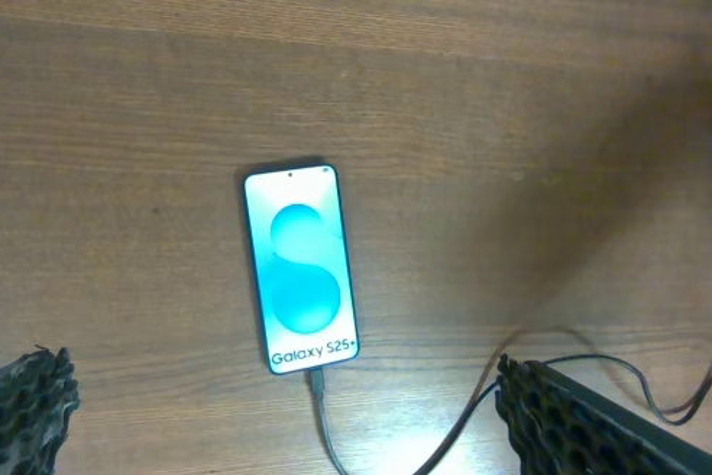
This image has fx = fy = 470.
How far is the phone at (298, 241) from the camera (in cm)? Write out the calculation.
Real size ≈ 15.7 cm
Edge pixels: (288, 168), (315, 366)
Apparent size = √((315 − 288)² + (366 − 168)²) = 200 px
Depth = focal length × real size ÷ apparent size = 470 × 15.7 ÷ 200 = 36.9 cm
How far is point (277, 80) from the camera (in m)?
0.369
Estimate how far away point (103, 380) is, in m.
0.343
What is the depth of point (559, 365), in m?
0.436
